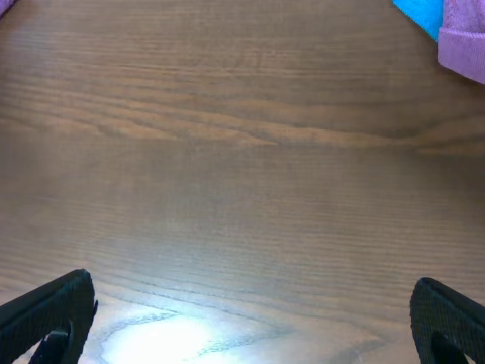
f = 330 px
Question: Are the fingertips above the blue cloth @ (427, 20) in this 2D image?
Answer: no

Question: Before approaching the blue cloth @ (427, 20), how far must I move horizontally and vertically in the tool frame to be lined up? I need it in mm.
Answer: 186 mm right, 82 mm up

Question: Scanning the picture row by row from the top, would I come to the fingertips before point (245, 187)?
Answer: no

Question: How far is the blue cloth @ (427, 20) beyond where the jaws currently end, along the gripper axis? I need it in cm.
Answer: roughly 31.4 cm

